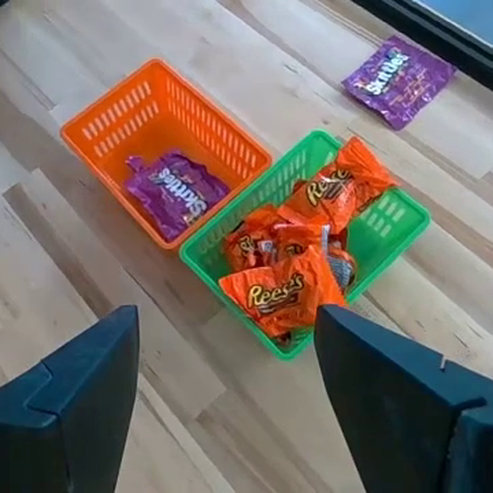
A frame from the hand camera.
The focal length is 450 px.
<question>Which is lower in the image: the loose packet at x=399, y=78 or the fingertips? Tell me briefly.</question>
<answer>The fingertips are lower in the image.</answer>
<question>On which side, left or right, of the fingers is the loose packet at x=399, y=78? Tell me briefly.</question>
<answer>Right, judging by the image.</answer>
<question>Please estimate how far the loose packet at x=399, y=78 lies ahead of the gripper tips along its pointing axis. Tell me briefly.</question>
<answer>It's 35.4 centimeters.</answer>
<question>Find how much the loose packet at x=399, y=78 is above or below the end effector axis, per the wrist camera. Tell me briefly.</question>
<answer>That's 5.9 centimeters up, gripper frame.</answer>
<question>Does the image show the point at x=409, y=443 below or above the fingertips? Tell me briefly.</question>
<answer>The point at x=409, y=443 appears below the fingertips in the image.</answer>
